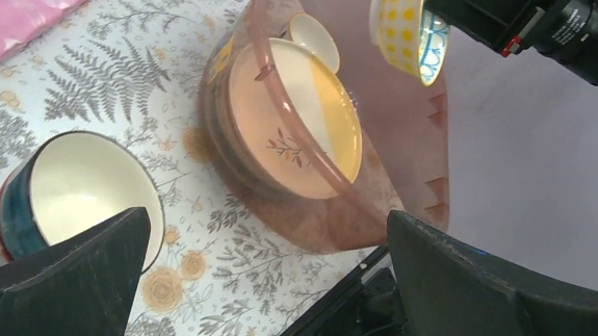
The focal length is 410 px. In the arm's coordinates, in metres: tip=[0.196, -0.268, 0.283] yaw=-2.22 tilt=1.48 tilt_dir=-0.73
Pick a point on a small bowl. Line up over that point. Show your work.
Small bowl: at (81, 179)
Going straight down, the gripper lands at: (46, 327)
Gap right in the image ~ -0.020 m (as if seen from straight overhead; perspective puts the point's pixel right of the landing spot)
Gap up in the image ~ 0.098 m
Image right, in the arm's axes = (cos(yaw), sin(yaw)) = (cos(-2.22), sin(-2.22)) = (-0.605, -0.797)
Image up, in the arm's axes = (-sin(yaw), cos(yaw)) = (0.797, -0.605)
Move = gap right * image right + gap up * image up = -0.020 * (-0.605, -0.797) + 0.098 * (0.797, -0.605) = (0.090, -0.043) m
New position = tip + move = (0.196, -0.268) + (0.090, -0.043) = (0.286, -0.311) m
Distance to move = sqrt(0.090**2 + (-0.043)**2) = 0.100 m
Lined up before the move (within 0.02 m)? 0.100 >= 0.02, so no
